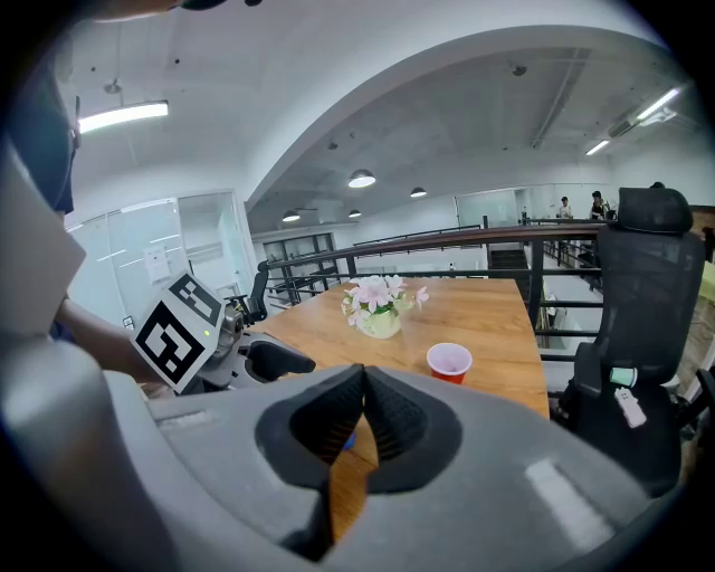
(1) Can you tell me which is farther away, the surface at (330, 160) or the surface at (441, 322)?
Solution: The surface at (330, 160)
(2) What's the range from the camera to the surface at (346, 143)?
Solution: 3.03 m
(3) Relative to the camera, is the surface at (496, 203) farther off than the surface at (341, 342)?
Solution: Yes
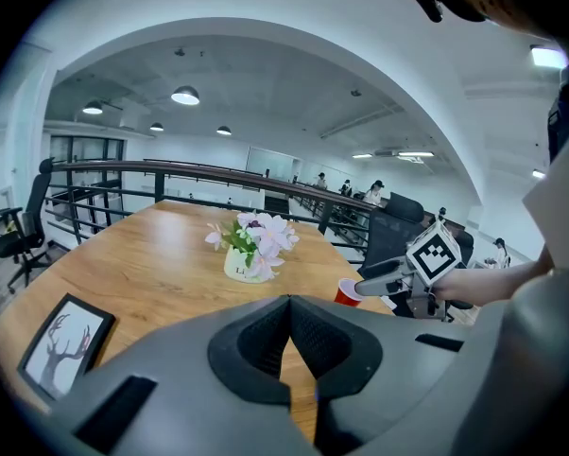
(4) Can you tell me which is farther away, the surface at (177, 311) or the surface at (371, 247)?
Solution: The surface at (371, 247)
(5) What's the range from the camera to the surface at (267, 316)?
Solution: 0.08 m
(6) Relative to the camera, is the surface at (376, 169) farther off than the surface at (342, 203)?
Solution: Yes
